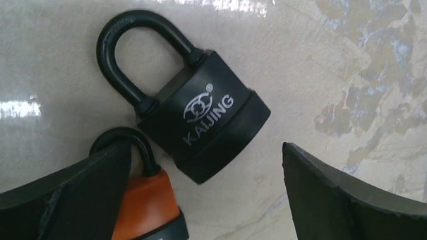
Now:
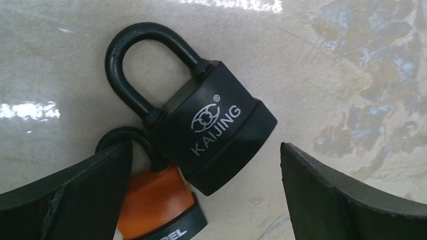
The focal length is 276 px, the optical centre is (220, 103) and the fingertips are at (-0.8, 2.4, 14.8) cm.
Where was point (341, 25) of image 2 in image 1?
[343, 4]
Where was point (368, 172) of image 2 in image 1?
[365, 152]
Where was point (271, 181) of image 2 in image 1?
[274, 160]
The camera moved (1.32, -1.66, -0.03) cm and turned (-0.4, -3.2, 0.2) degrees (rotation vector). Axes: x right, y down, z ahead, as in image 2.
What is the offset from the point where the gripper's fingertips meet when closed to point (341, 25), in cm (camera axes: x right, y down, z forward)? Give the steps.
In image 1: (343, 4)
Lens distortion: small
Without the rotation = (343, 4) rotated by (0.4, 3.2, -0.2) degrees = (362, -1)
Disparity in y = -1 - 25 = -26 px
Pixels from centre = -1 - 103 = -104 px
Depth = (focal length * move down - pixels from centre * move ahead) / disparity = (276 * (-1.66) - (-104) * (-0.03)) / (-26) = (-458.16 - 3.12) / (-26) = -461.28 / (-26) = 17.7 cm
Right of the camera = (x - centre x) * depth / focal length = (341 - 220) * 17.7 / 276 = 7.8 cm
Down from the camera = (y - centre y) * depth / focal length = (25 - 103) * 17.7 / 276 = -5.0 cm
From the fingertips = (right, down, depth) - fingertips = (7.8, -5.0, 17.7) - (-0.8, 2.4, 14.8) = (8.6, -7.4, 2.9) cm
Between the fingers? no
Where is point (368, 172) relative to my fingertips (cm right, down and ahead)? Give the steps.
In image 1: (365, 152)
Lens distortion: small
Without the rotation = (365, 152) rotated by (0.4, 3.2, -0.2) degrees = (385, 151)
Disparity in y = 151 - 172 = -21 px
Pixels from centre = 151 - 103 = 48 px
Depth = (focal length * move down - pixels from centre * move ahead) / disparity = (276 * (-1.66) - 48 * (-0.03)) / (-21) = (-458.16 - (-1.44)) / (-21) = -456.72 / (-21) = 21.7 cm
Right of the camera = (x - centre x) * depth / focal length = (368 - 220) * 21.7 / 276 = 11.6 cm
Down from the camera = (y - centre y) * depth / focal length = (172 - 103) * 21.7 / 276 = 5.4 cm
From the fingertips = (right, down, depth) - fingertips = (11.6, 5.4, 21.7) - (-0.8, 2.4, 14.8) = (12.4, 3.0, 6.9) cm
Between the fingers? no
